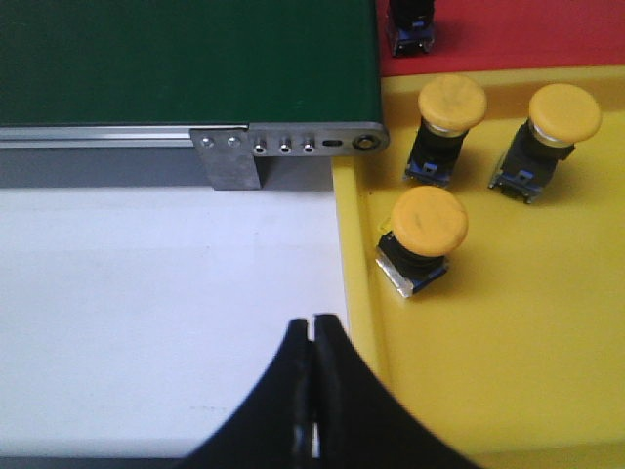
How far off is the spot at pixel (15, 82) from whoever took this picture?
Depth: 28.8 cm.
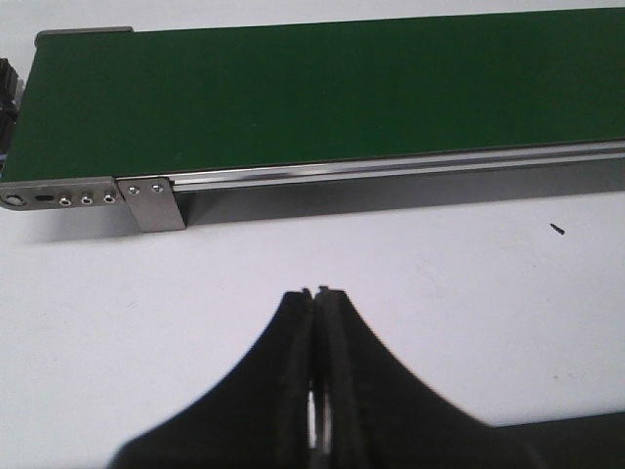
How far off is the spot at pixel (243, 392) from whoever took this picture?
Depth: 7.4 cm.
